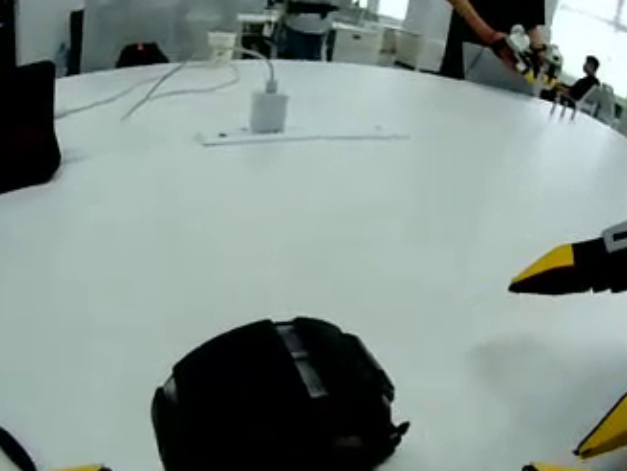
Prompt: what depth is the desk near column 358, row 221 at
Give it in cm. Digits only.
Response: 36.3

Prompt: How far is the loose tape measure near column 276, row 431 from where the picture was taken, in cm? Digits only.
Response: 10.3

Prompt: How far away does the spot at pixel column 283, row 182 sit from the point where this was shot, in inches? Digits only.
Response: 16.1

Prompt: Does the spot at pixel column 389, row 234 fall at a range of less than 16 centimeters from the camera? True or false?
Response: false

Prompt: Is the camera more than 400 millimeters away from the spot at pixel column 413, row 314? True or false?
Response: false

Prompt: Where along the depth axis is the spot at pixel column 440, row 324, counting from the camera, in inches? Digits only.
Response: 10.3

